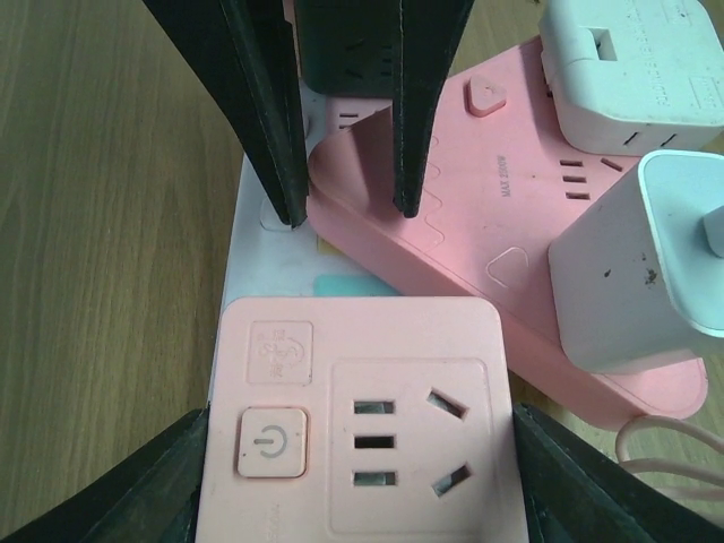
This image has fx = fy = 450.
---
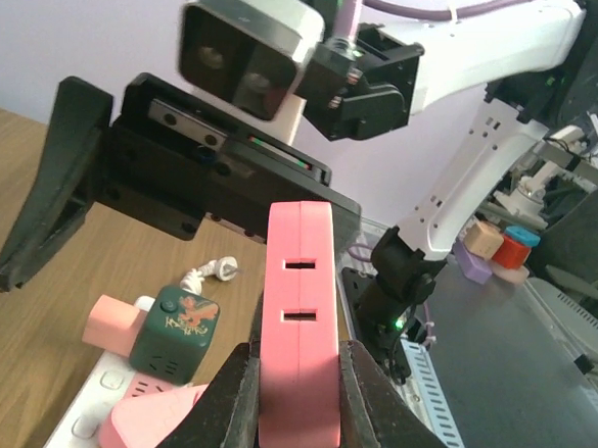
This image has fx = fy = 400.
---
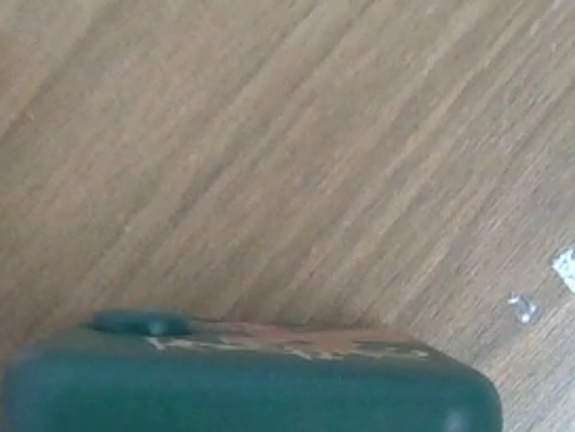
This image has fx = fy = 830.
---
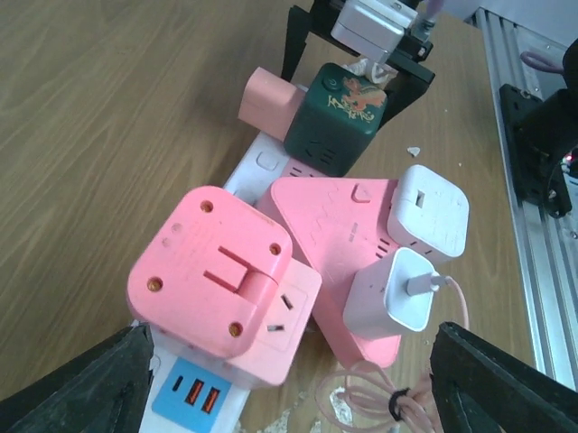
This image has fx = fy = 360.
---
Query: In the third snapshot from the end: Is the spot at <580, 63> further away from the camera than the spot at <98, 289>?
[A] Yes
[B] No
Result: [B]
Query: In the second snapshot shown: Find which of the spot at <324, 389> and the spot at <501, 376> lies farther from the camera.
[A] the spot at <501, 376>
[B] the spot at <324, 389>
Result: [A]
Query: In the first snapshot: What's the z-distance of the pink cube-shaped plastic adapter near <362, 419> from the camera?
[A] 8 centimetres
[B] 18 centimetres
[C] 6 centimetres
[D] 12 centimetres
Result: [A]
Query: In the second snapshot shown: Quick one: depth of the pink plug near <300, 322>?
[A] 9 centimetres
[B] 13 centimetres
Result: [A]
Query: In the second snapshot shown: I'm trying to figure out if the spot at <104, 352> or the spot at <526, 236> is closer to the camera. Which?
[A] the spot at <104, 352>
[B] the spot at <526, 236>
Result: [A]
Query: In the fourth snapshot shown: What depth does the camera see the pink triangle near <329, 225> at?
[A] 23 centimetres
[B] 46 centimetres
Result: [A]
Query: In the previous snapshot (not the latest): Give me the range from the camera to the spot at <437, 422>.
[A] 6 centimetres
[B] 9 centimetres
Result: [B]
